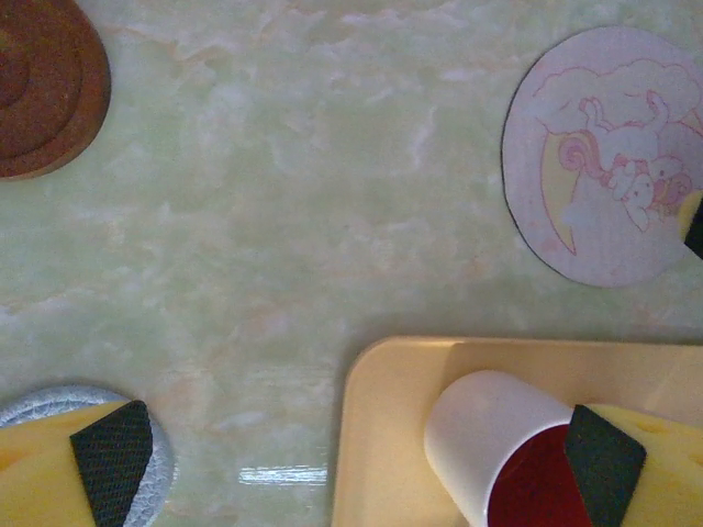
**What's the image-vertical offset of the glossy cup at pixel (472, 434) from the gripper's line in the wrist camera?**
down by 4.7 in

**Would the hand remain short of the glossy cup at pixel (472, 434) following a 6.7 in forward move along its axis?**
nope

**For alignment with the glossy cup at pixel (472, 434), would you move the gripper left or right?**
right

